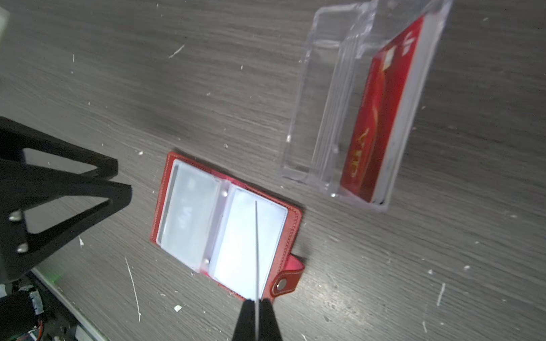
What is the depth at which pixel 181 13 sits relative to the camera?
239mm

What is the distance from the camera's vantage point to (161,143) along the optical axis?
0.254m

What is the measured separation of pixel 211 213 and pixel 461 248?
0.200m

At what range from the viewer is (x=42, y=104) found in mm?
338

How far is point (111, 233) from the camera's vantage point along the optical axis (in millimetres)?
289

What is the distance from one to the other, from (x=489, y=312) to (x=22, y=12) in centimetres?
66.3

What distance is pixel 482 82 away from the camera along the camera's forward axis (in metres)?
0.156

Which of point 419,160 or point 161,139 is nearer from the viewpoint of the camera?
point 419,160

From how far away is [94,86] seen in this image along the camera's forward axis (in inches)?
11.47

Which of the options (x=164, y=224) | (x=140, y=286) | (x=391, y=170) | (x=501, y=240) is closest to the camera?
(x=391, y=170)

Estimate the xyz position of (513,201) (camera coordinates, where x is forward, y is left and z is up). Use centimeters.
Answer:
(15.1, -15.2, -1.9)

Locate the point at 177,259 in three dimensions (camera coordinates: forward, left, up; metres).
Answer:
(0.233, 0.102, -0.089)

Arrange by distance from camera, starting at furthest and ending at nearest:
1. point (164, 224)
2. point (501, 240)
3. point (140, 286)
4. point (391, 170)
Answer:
point (140, 286) → point (164, 224) → point (501, 240) → point (391, 170)

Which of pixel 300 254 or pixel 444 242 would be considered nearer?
pixel 444 242

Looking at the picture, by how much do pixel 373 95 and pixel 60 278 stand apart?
1.612 feet

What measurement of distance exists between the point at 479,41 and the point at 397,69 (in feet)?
0.268

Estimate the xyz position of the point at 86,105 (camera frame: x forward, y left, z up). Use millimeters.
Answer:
(299, 255, 83)

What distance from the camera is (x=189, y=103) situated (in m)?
0.238

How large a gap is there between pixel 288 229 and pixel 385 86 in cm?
12.4

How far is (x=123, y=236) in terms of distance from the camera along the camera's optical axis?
0.923 feet

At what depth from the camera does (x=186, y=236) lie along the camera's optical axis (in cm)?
22.8

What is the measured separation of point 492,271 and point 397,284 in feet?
0.188

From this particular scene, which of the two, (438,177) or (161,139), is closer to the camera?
(438,177)
